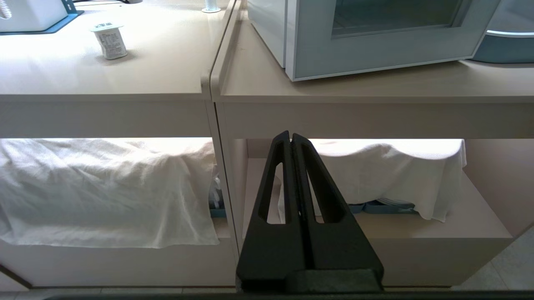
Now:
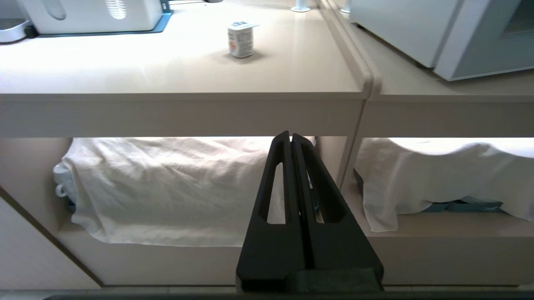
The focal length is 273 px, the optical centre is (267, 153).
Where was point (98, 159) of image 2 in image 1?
[5, 160]
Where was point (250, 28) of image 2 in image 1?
[113, 29]
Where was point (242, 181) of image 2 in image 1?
[146, 181]
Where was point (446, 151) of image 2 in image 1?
[348, 152]
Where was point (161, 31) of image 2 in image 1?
[54, 31]
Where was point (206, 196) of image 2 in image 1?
[114, 197]
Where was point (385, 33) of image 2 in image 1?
[263, 33]
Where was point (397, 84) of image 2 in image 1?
[246, 85]
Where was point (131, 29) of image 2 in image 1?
[21, 30]
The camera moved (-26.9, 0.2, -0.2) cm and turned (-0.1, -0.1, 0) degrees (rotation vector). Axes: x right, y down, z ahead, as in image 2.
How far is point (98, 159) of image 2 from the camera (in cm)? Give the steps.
In image 1: (5, 160)
Lens distortion: small
With the camera's turn undone = (5, 160) rotated by (0.1, 0.1, 0) degrees = (6, 160)
Parallax in x = 6 − 98 = -92 px
Pixels from centre = 6 − 267 = -261 px
Depth = (focal length × move right − pixels from centre × move ahead) ÷ parallax = (273 × (-26.9) − (-261) × (-0.2)) ÷ (-92) = (-7343.7 − 52.2) ÷ (-92) = -7395.9 ÷ (-92) = 80.4 cm
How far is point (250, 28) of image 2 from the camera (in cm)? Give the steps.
In image 1: (113, 29)
Lens distortion: small
With the camera's turn undone = (113, 29) rotated by (0.1, 0.1, 0) degrees = (114, 29)
Parallax in x = 114 − 250 = -136 px
Pixels from centre = 114 − 267 = -153 px
Depth = (focal length × move right − pixels from centre × move ahead) ÷ parallax = (273 × (-26.9) − (-153) × (-0.2)) ÷ (-136) = (-7343.7 − 30.6) ÷ (-136) = -7374.3 ÷ (-136) = 54.2 cm
